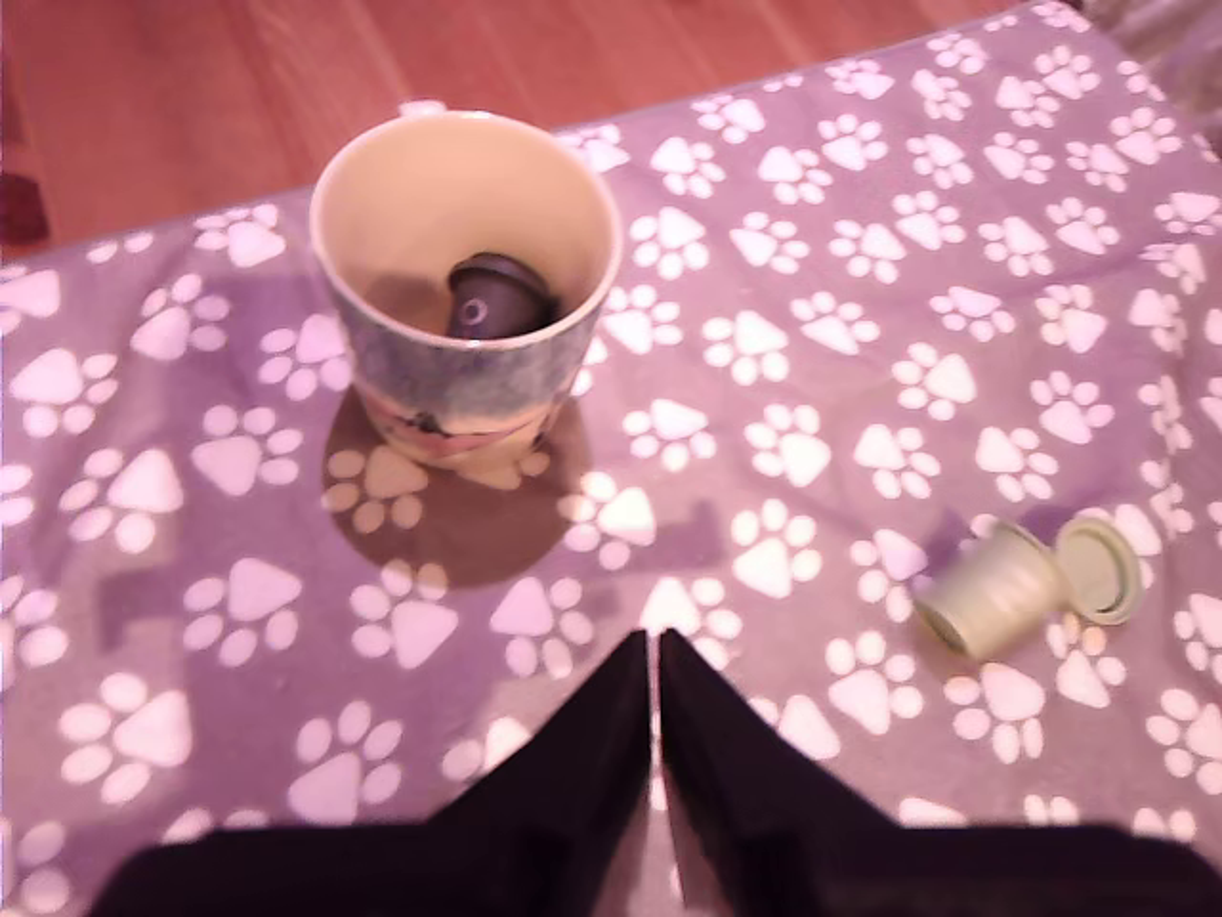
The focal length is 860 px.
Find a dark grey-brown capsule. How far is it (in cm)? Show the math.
Location: (501, 295)
Edge pixels: (451, 297), (554, 297)
Apparent span = 554 - 451 = 103 px
Real span ~ 3.4 cm
Depth = focal length * real span / apparent span = 860 * 3.4 / 103 = 28.4 cm
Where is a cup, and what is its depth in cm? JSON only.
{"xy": [449, 392], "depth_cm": 23.4}
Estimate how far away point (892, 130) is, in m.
0.399
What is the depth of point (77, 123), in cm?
32.3
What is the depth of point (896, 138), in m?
0.397
